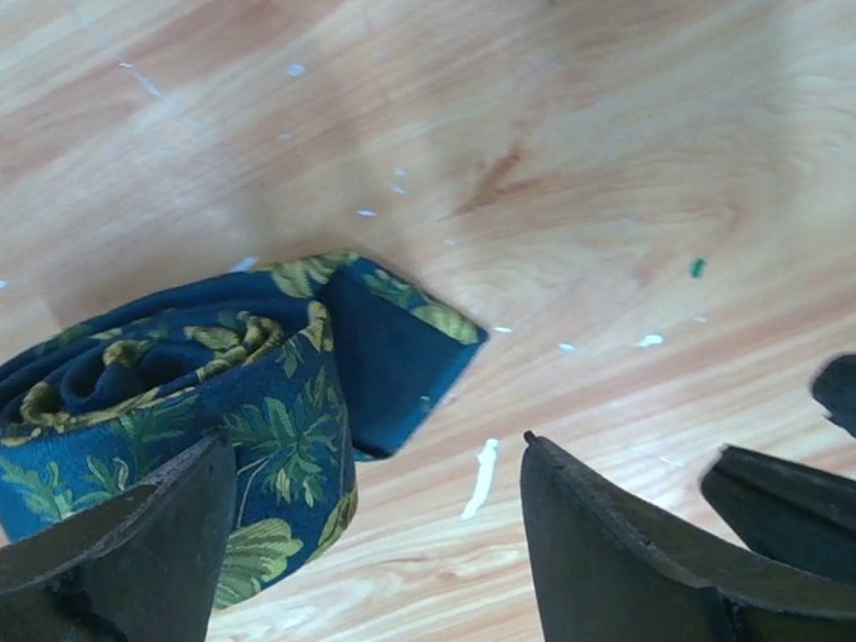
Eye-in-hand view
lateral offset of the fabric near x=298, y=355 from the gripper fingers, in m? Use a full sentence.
With respect to the gripper tips, the lateral displacement of the fabric near x=298, y=355 is 0.018 m to the left.
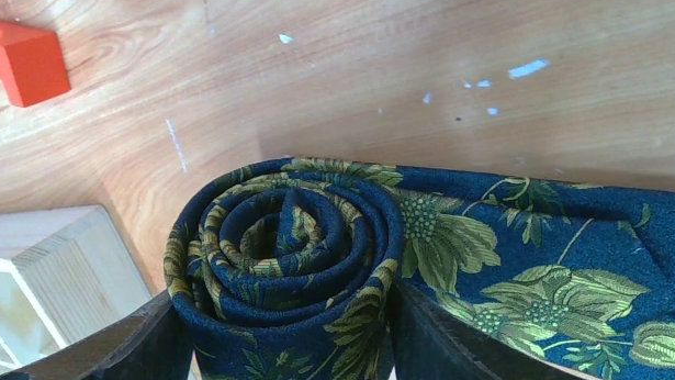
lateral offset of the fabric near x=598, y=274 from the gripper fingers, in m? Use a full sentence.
With respect to the gripper tips, the lateral displacement of the fabric near x=598, y=274 is 0.079 m to the right.
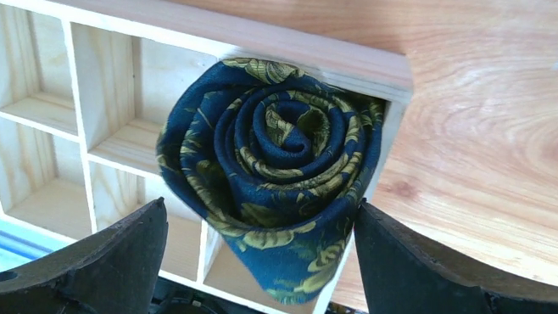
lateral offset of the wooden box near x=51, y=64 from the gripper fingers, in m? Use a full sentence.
With respect to the gripper tips, the lateral displacement of the wooden box near x=51, y=64 is 0.142 m to the left.
